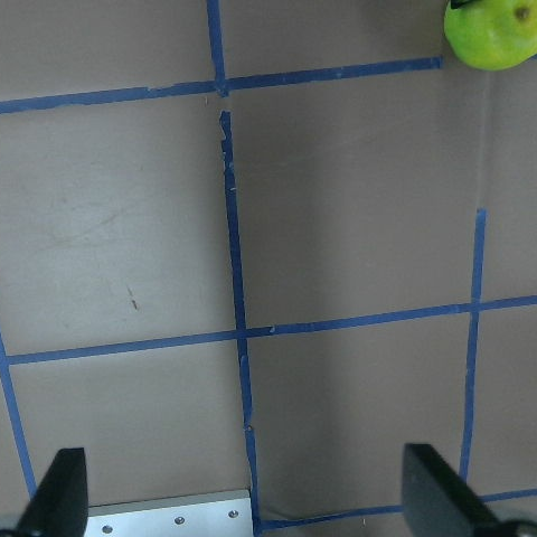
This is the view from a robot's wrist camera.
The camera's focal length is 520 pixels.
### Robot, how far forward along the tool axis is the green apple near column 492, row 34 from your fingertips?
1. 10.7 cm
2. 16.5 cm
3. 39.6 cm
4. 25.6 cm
4

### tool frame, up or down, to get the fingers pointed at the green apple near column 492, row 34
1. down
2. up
2

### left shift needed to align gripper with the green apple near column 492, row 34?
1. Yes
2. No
2

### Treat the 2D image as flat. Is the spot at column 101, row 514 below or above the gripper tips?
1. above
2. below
2

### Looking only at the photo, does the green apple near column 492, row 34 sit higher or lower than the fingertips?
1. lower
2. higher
2

